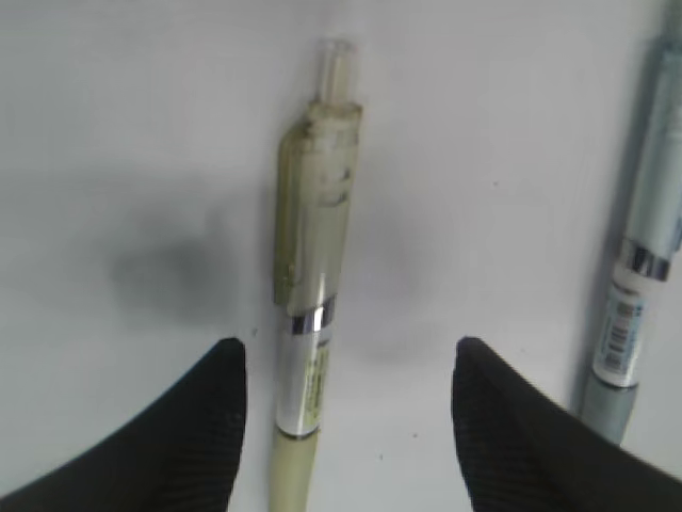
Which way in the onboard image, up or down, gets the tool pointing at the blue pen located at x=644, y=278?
up

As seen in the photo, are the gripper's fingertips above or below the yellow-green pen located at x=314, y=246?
below

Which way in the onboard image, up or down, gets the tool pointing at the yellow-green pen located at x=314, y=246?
up

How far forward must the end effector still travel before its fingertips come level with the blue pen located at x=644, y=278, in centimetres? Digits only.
1.0

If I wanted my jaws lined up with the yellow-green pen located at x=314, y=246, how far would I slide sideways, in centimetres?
left 0.8

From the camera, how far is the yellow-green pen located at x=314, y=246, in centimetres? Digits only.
11.2

